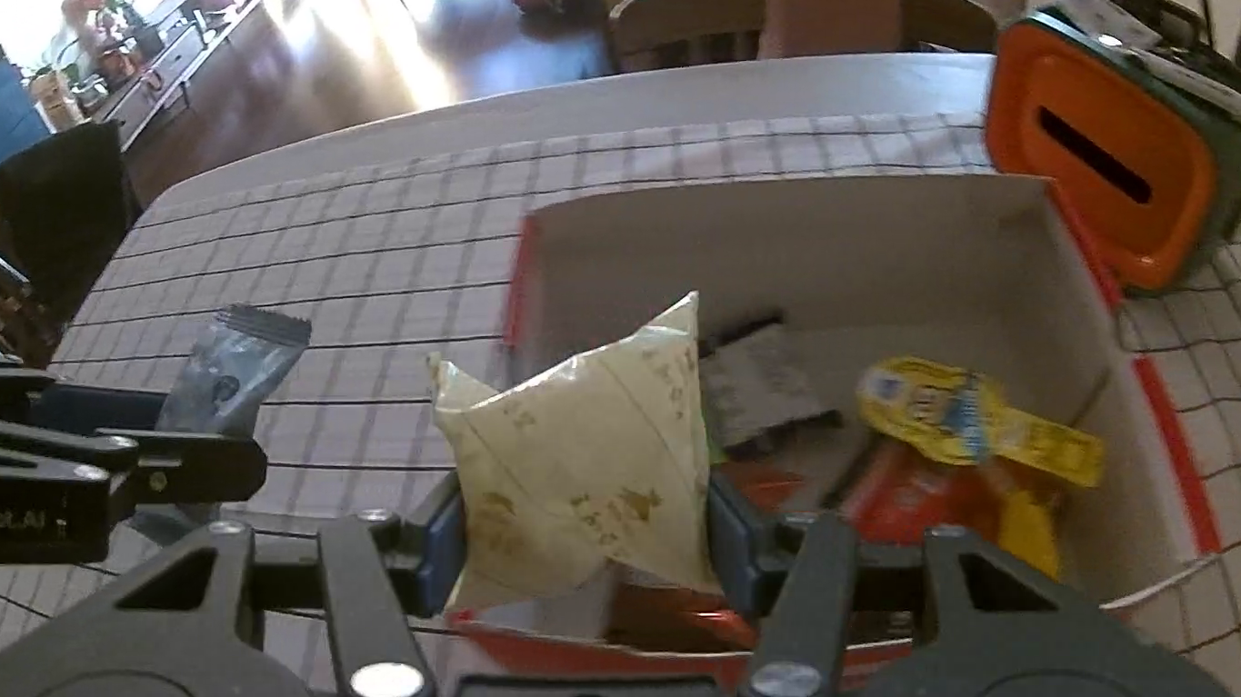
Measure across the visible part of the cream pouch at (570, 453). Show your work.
Real span ~ 4.8 cm
Edges: (455, 463), (708, 443)
Span in pixels = sqrt((708 - 455)**2 + (463 - 443)**2) = 254 px
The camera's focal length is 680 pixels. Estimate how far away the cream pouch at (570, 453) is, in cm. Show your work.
Depth = focal length * real span / span in pixels = 680 * 4.8 / 254 = 12.9 cm
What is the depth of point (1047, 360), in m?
0.30
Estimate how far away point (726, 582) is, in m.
0.10
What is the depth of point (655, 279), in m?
0.36
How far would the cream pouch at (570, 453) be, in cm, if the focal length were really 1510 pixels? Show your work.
Depth = focal length * real span / span in pixels = 1510 * 4.8 / 254 = 28.5 cm
